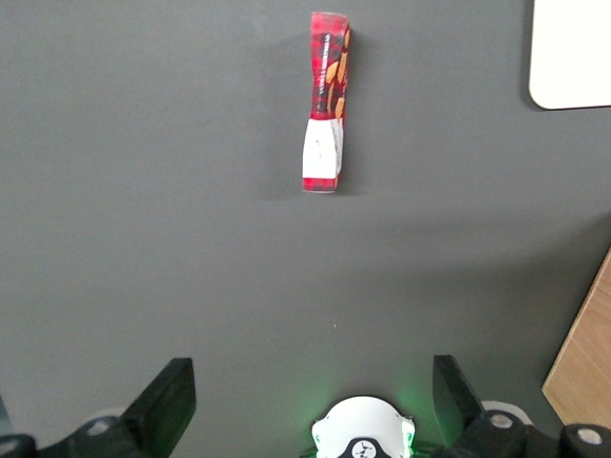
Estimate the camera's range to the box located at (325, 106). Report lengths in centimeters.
approximately 53.6 cm
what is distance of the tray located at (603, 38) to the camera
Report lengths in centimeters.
approximately 55.6 cm
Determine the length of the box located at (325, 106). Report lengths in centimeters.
approximately 22.5 cm
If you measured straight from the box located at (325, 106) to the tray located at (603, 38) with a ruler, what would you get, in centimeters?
approximately 39.2 cm
